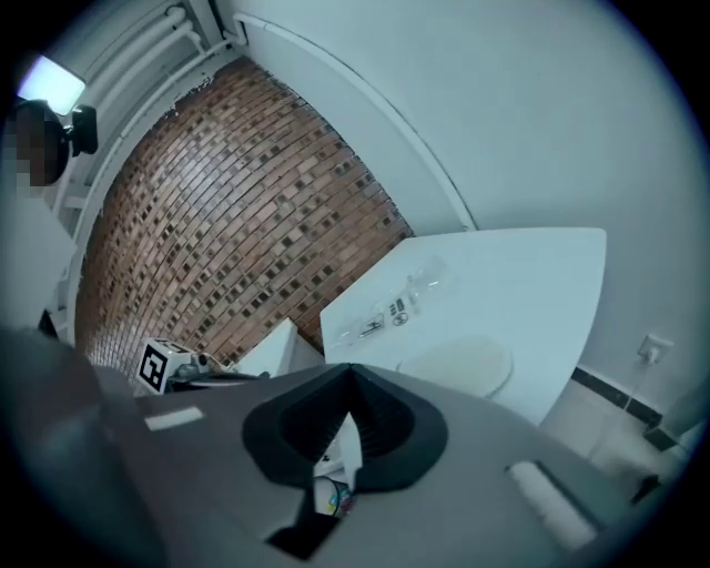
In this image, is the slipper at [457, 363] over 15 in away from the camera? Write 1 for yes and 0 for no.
0
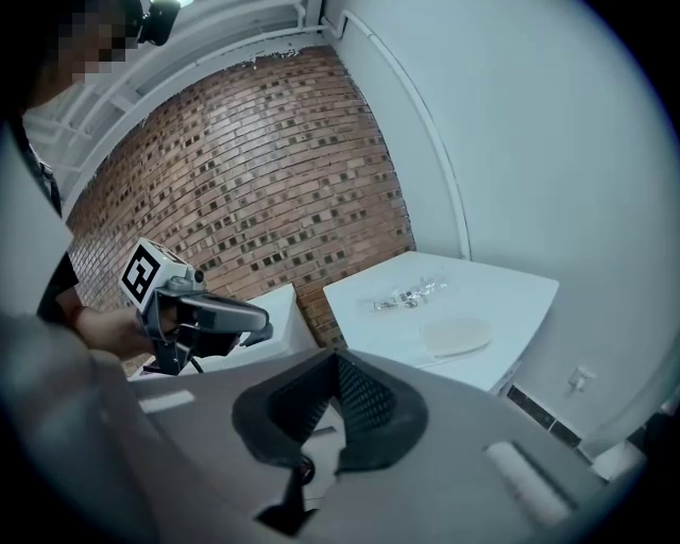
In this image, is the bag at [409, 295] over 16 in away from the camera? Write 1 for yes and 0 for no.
1
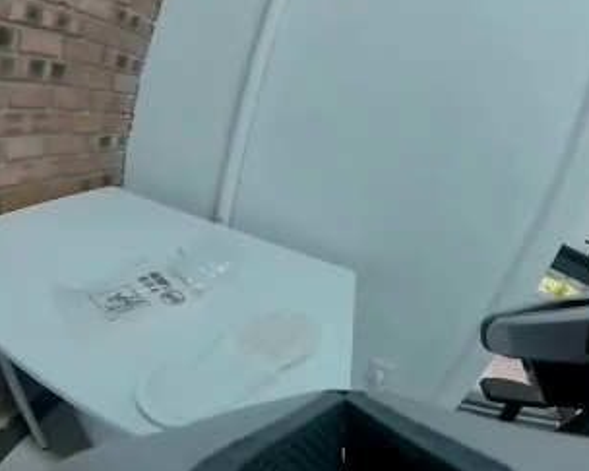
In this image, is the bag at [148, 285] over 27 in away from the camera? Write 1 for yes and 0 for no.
0
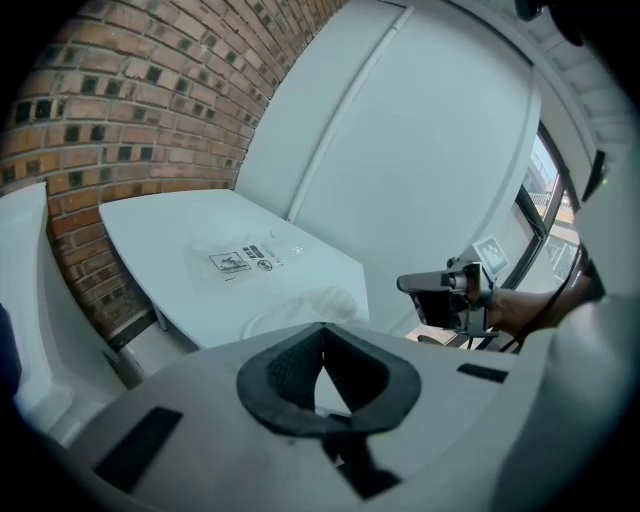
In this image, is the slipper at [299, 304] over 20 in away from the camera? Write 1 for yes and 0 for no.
0
